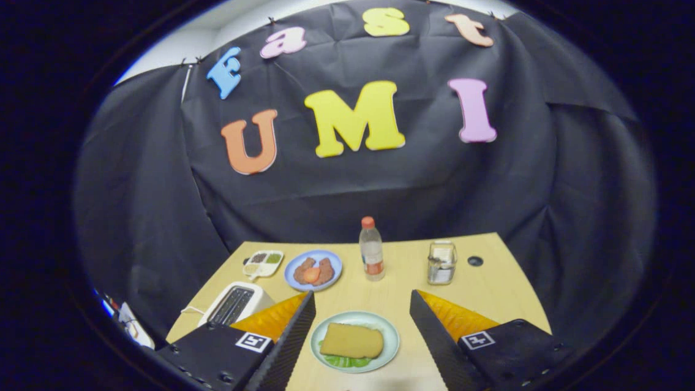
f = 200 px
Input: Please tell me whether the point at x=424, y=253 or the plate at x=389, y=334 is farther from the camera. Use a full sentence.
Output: Comparing how far the point at x=424, y=253 and the plate at x=389, y=334 are from the camera, the farther is the point at x=424, y=253.
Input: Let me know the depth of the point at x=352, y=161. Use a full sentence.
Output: Along the camera's viewing axis, the point at x=352, y=161 is 77.0 centimeters out.
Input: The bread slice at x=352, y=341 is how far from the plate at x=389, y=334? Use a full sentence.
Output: The 3D distance between the plate at x=389, y=334 and the bread slice at x=352, y=341 comes to 8.6 centimeters.
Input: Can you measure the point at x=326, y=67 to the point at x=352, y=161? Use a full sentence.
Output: The point at x=326, y=67 and the point at x=352, y=161 sit about 48.3 centimeters from each other.
